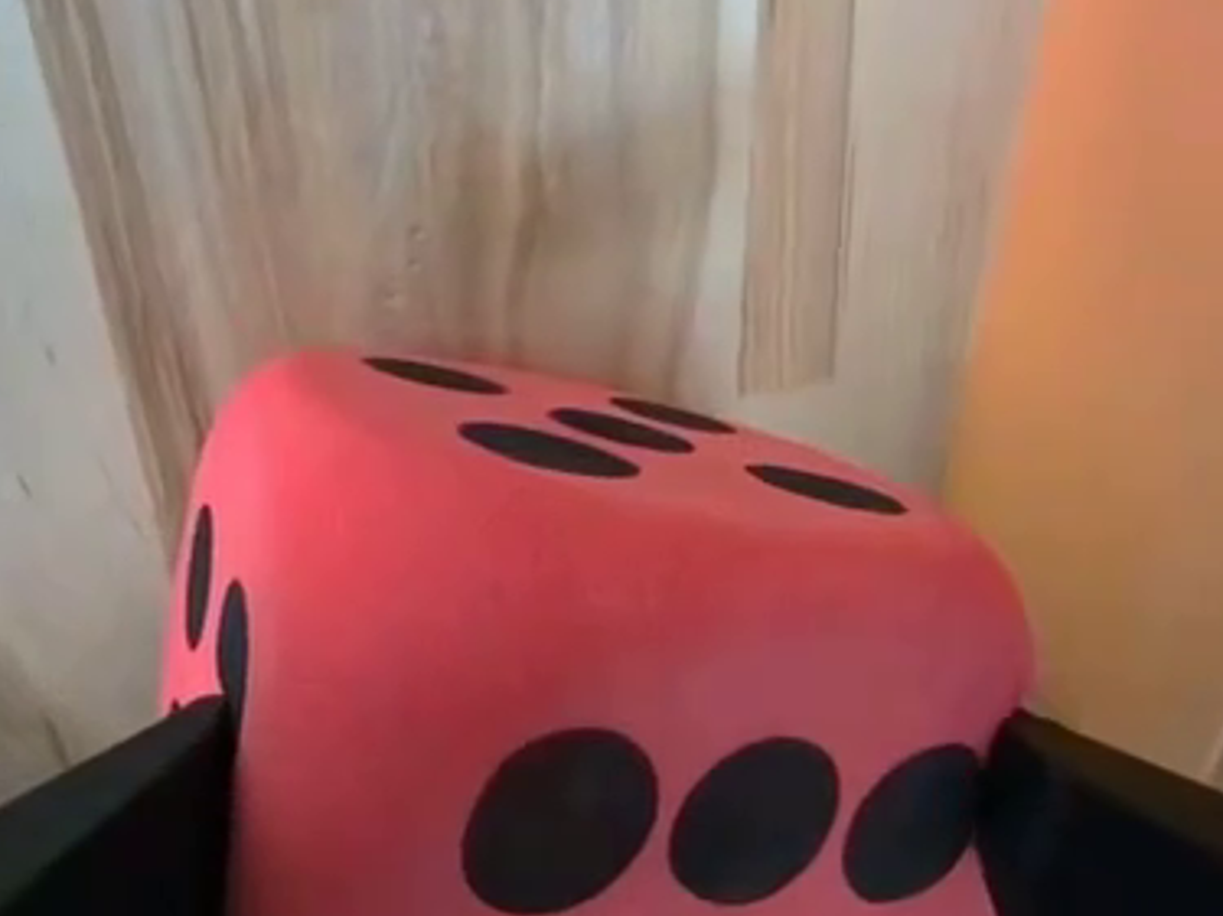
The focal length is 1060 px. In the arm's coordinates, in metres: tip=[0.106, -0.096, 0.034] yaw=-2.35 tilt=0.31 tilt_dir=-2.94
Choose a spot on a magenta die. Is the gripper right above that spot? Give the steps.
Magenta die: pixel (582, 770)
Where the gripper would land: (607, 766)
Offset right in the image ≈ -0.010 m
Offset up in the image ≈ 0.019 m
Image right, in the arm's axes = (cos(yaw), sin(yaw)) = (cos(-2.35), sin(-2.35)) = (-0.703, -0.711)
Image up, in the arm's axes = (-sin(yaw), cos(yaw)) = (0.711, -0.703)
Move = offset right × image right + offset up × image up = -0.010 × (-0.703, -0.711) + 0.019 × (0.711, -0.703) = (0.021, -0.006) m
Target = tip + move = (0.106, -0.096) + (0.021, -0.006) = (0.127, -0.102) m
Length of the move = √(0.021² + (-0.006)²) = 0.022 m
Lined up (within 0.02 m)? 0.022 ≥ 0.02, so no
